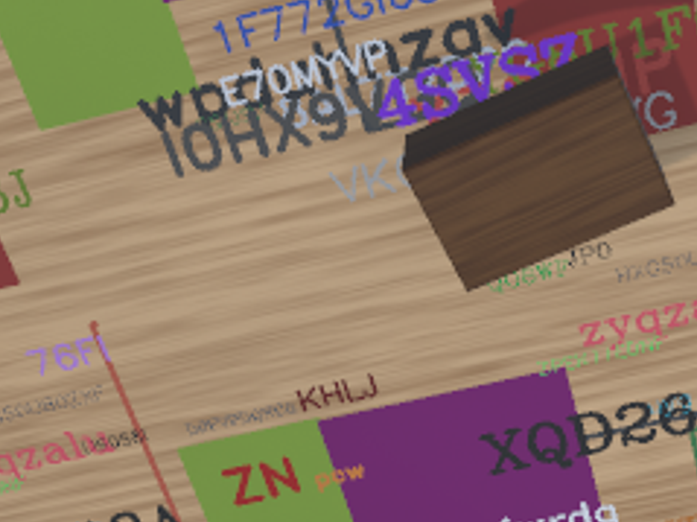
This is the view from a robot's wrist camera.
closer to viewer pixel 608,170 vs pixel 4,389: pixel 608,170
the block seen at 535,170 to pixel 316,33 dist: 52 mm
distance from camera to pixel 511,36: 245 mm
pixel 316,33 camera range: 248 mm
